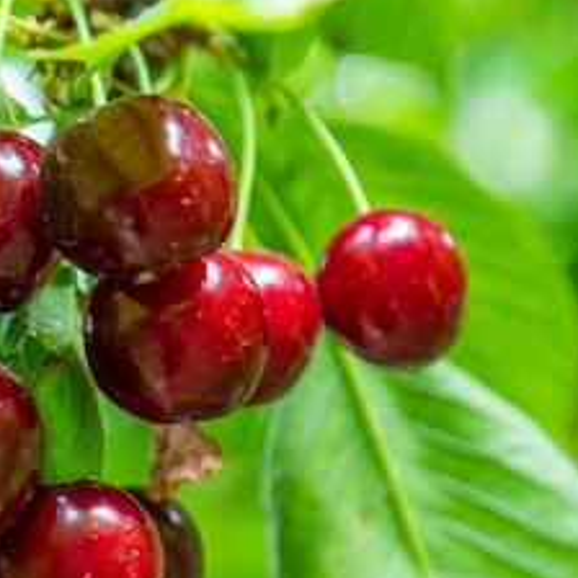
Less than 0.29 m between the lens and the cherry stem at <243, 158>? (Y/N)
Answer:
N
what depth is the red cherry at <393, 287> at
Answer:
Roughly 0.357 m
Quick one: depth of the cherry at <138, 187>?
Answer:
Roughly 0.312 m
